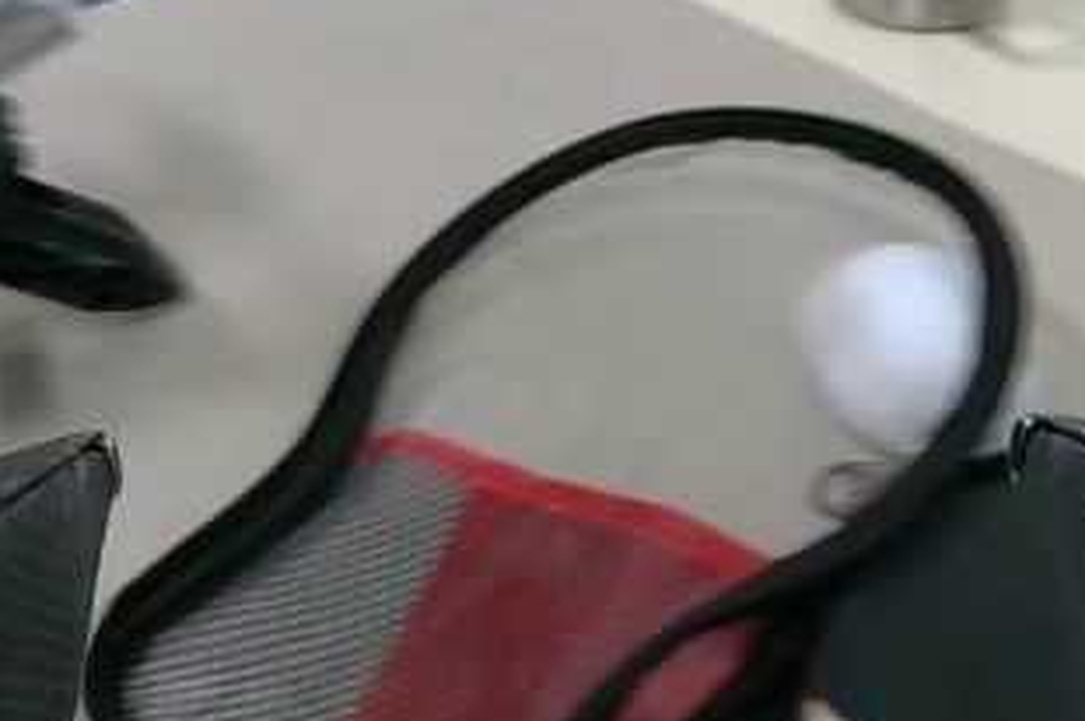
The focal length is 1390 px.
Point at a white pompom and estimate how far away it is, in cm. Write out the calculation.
Location: (894, 320)
Edges: (831, 402), (967, 266)
Size in the image = √((967 - 831)² + (402 - 266)²) = 192 px
Physical size ≈ 5.1 cm
Distance = focal length × physical size / size in the image = 1390 × 5.1 / 192 = 36.9 cm
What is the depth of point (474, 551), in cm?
32.7
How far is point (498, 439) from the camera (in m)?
0.370
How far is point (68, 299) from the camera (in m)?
0.422
